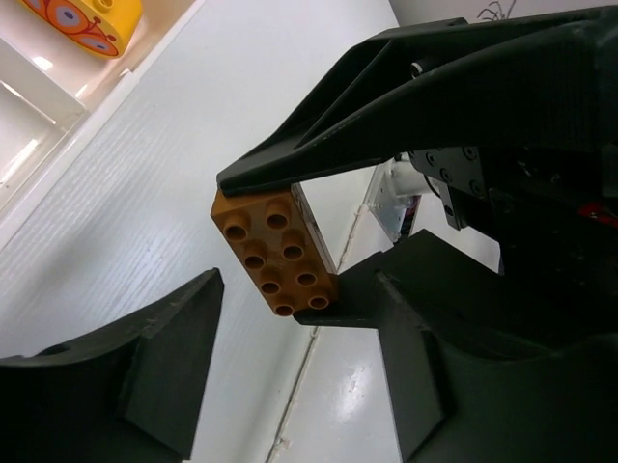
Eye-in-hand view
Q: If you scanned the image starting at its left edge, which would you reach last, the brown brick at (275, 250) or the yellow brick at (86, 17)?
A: The brown brick
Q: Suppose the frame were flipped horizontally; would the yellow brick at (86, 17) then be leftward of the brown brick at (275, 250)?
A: No
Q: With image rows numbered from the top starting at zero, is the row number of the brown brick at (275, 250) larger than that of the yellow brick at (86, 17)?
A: Yes
